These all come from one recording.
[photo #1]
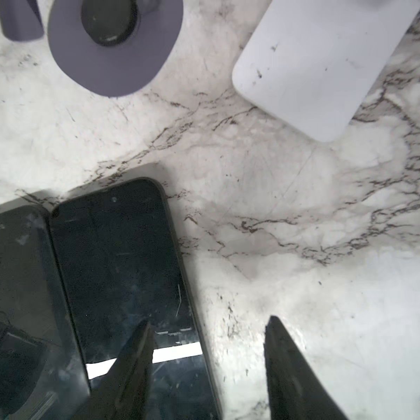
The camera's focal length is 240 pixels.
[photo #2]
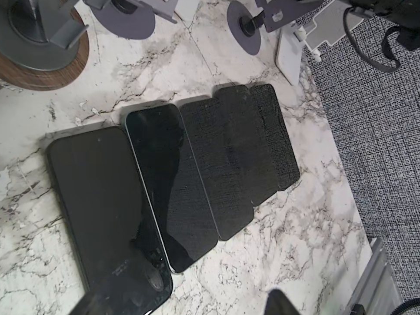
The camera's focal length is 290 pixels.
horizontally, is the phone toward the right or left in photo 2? left
